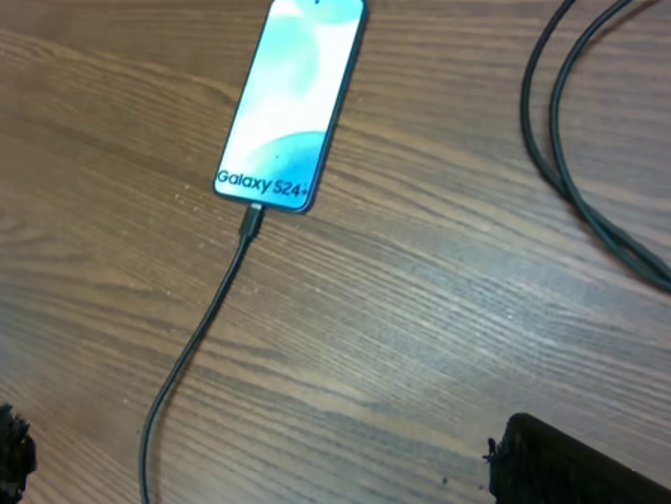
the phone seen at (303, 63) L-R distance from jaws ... 24 millimeters right
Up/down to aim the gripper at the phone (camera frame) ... up
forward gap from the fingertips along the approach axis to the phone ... 297 millimeters
